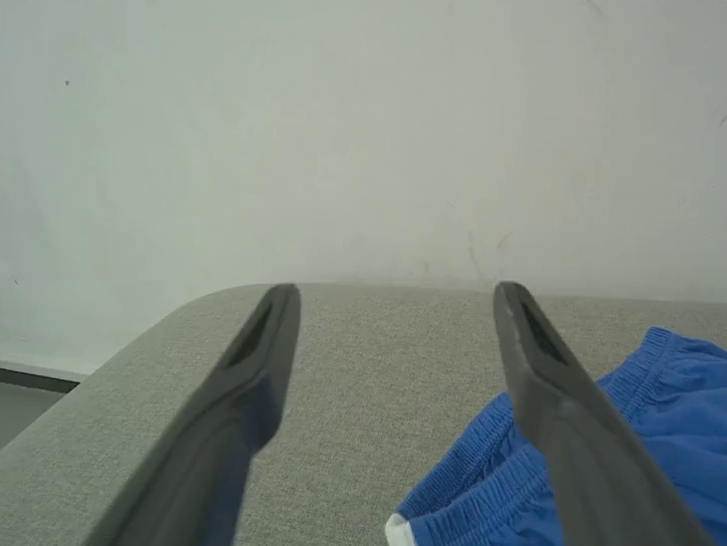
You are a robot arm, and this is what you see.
Find the distance between the point at [660, 303] and the camera.
35.1 centimeters
What's the depth of the point at [484, 93] in this frame?
43.9 centimeters
For this image, determine the depth of the point at [102, 35].
54.0 centimeters
camera to the point at [692, 162] distance pls
41.0 centimeters
Compare the depth of the point at [421, 461] and the point at [639, 476]; which is closer to the camera?
the point at [639, 476]
Taking depth into account, what's the distance between the point at [688, 4] and the point at [484, 93]?
17.9 centimeters
Compute the depth of the point at [688, 4] in camera coordinates.
34.7 centimeters
